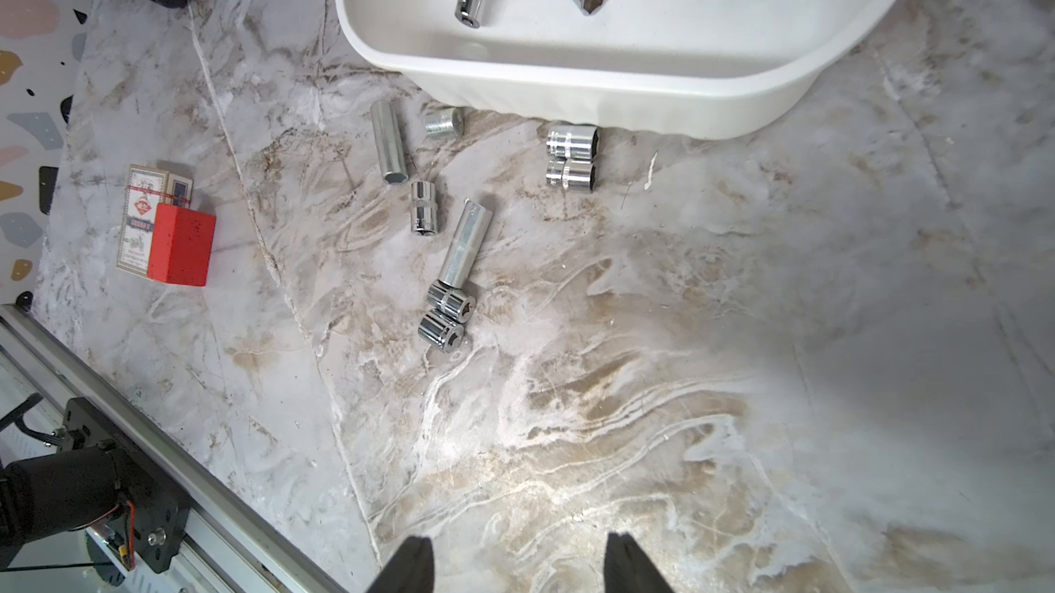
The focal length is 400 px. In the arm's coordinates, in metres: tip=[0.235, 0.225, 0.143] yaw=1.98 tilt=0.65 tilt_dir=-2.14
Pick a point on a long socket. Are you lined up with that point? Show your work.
Long socket: at (475, 219)
Going straight down, the gripper lands at: (617, 445)
Error right in the picture ≈ -0.078 m
Error up in the picture ≈ 0.119 m
Picture right, in the arm's axes = (cos(yaw), sin(yaw)) = (cos(1.98), sin(1.98)) = (-0.398, 0.917)
Picture up, in the arm's axes = (-sin(yaw), cos(yaw)) = (-0.917, -0.398)
Move = error right * picture right + error up * picture up = -0.078 * (-0.398, 0.917) + 0.119 * (-0.917, -0.398) = (-0.078, -0.119) m
Target = tip + move = (0.235, 0.225) + (-0.078, -0.119) = (0.157, 0.106) m
Length of the move = sqrt((-0.078)^2 + (-0.119)^2) = 0.142 m
Lined up (within 0.02 m)? 0.142 >= 0.02, so no
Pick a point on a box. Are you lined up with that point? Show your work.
Box: at (183, 229)
Going straight down, the gripper lands at: (617, 445)
Error right in the picture ≈ -0.341 m
Error up in the picture ≈ 0.138 m
Picture right, in the arm's axes = (cos(yaw), sin(yaw)) = (cos(1.98), sin(1.98)) = (-0.398, 0.917)
Picture up, in the arm's axes = (-sin(yaw), cos(yaw)) = (-0.917, -0.398)
Move = error right * picture right + error up * picture up = -0.341 * (-0.398, 0.917) + 0.138 * (-0.917, -0.398) = (0.009, -0.368) m
Target = tip + move = (0.235, 0.225) + (0.009, -0.368) = (0.244, -0.143) m
Length of the move = sqrt(0.009^2 + (-0.368)^2) = 0.368 m
Lined up (within 0.02 m)? 0.368 >= 0.02, so no
